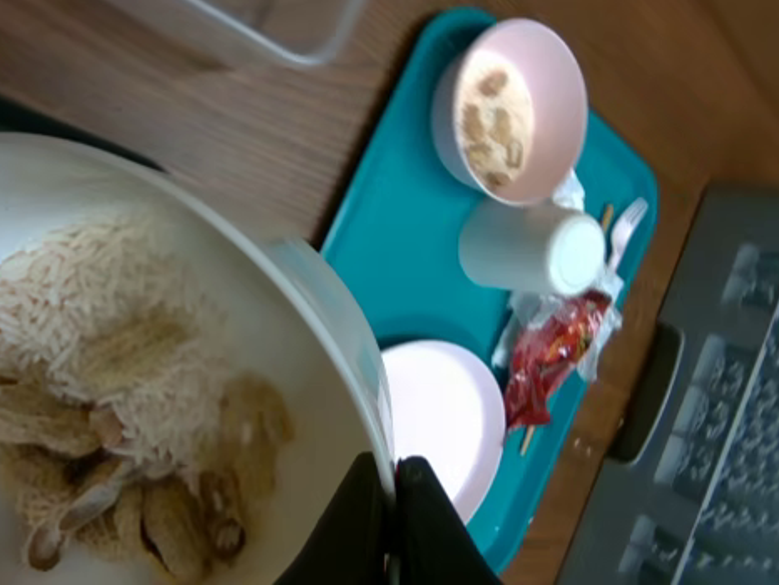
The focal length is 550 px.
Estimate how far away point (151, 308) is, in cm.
13.4
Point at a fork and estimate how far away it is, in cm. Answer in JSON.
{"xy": [632, 216], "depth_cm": 50.1}
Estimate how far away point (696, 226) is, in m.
0.570
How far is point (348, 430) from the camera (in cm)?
12.9
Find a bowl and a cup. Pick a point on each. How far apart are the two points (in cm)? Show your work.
Bowl: pixel (520, 40), depth ≈ 36.7 cm
Cup: pixel (532, 249), depth ≈ 35.8 cm
Gap across the image ≈ 14.3 cm
Depth gap = 36.7 − 35.8 = 0.9 cm
Total distance = √(gap across the image² + depth gap²) = √(14.3² + 0.9²) = 14.3 cm
